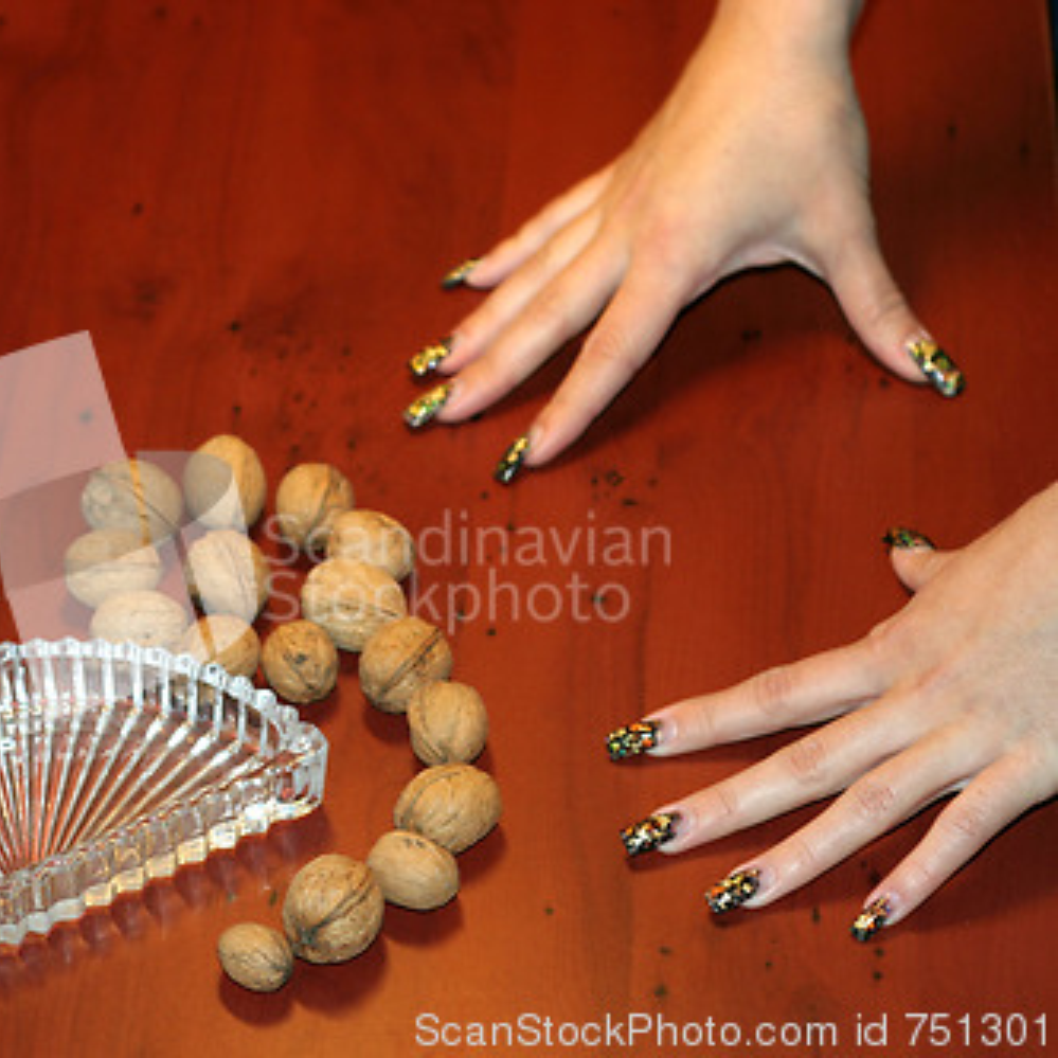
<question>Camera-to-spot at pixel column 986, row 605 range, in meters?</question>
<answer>1.09 metres</answer>
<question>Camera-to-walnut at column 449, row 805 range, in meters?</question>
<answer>1.05 metres</answer>
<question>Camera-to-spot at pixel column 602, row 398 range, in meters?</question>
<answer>1.21 metres</answer>
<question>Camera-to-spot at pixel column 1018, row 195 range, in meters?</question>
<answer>1.30 metres</answer>
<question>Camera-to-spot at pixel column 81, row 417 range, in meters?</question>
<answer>1.22 metres</answer>
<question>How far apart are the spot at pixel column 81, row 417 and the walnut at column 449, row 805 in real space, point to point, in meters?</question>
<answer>0.26 metres</answer>
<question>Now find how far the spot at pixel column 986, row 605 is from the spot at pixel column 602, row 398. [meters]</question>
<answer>0.19 metres</answer>
